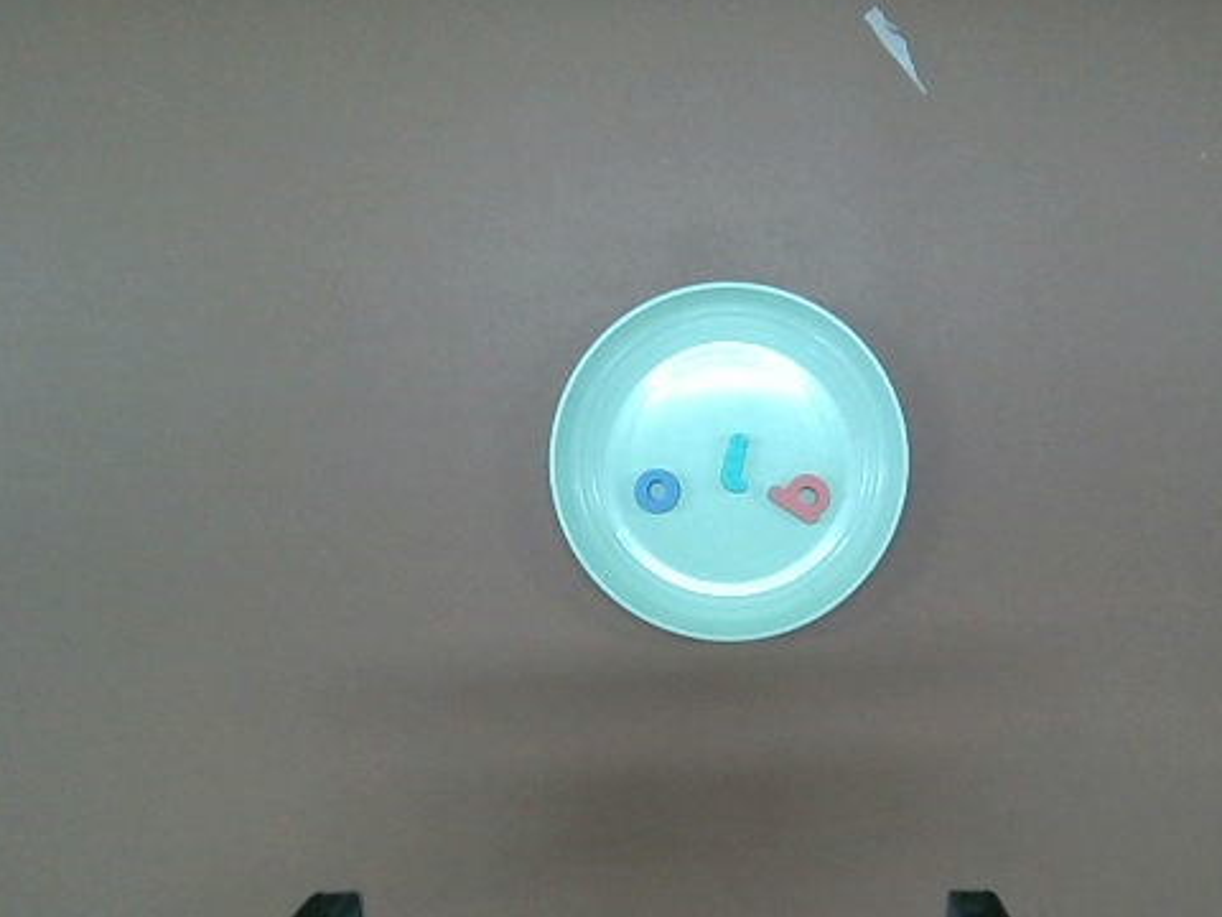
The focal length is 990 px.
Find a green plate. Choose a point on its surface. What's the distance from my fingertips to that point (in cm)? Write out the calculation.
Where the fingertips would meet: pixel (658, 914), depth: about 16.4 cm
Green plate: pixel (726, 447), depth: about 56.4 cm
Ahead = object depth - fingertip depth = 56.4 - 16.4 = 40.0 cm
Right of the fingertips: about 1.4 cm
Down from the fingertips: about -11.6 cm
Distance = sqrt(ahead^2 + right^2 + down^2) = sqrt(40.0^2 + 1.4^2 + (-11.6)^2) = 41.7 cm
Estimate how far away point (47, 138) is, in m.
0.551
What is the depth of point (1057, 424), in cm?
56.9
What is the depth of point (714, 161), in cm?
55.4
